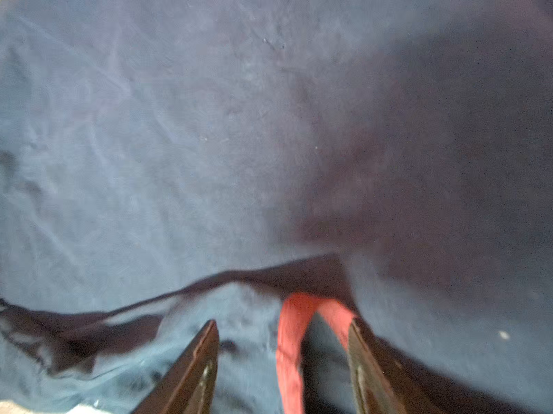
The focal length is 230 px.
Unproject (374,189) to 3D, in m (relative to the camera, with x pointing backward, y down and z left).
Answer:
(-0.115, -0.008, -0.049)

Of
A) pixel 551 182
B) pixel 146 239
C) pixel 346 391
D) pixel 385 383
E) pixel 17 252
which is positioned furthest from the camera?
pixel 17 252

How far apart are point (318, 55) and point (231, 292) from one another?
13.7cm

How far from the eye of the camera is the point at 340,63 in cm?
11.5

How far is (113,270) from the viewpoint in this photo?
197 millimetres

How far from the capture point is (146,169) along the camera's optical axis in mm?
172

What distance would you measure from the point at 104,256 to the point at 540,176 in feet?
0.914

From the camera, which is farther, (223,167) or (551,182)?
(223,167)

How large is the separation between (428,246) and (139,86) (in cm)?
20.7

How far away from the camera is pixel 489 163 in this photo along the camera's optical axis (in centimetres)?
9.7

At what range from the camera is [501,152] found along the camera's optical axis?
0.095 meters

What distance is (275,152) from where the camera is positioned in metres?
0.133

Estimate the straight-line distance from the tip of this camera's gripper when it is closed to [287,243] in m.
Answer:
0.050

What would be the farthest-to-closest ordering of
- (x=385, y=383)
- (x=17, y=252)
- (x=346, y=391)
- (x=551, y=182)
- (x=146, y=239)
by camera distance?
(x=17, y=252)
(x=146, y=239)
(x=346, y=391)
(x=551, y=182)
(x=385, y=383)

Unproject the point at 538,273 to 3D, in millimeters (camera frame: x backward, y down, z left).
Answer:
(-94, 25, -108)

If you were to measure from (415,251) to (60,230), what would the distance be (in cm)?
29.4

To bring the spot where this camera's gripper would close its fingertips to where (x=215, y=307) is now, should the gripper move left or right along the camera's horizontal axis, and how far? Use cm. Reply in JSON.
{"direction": "left", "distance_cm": 4.0}

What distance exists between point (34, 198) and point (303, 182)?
0.281m

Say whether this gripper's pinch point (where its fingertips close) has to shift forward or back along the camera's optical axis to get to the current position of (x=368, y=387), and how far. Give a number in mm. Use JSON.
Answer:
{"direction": "back", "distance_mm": 17}

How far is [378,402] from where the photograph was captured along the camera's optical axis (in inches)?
2.69

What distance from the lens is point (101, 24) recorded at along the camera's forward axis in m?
0.178

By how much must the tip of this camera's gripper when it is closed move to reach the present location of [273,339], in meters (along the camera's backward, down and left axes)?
(-0.044, 0.025, 0.002)

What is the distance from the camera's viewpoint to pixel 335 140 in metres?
0.120

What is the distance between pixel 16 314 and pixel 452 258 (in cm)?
40.0

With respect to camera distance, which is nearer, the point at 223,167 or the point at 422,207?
the point at 422,207

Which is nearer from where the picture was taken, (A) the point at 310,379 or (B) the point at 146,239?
(A) the point at 310,379

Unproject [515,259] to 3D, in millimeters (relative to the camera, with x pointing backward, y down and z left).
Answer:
(-97, 21, -101)
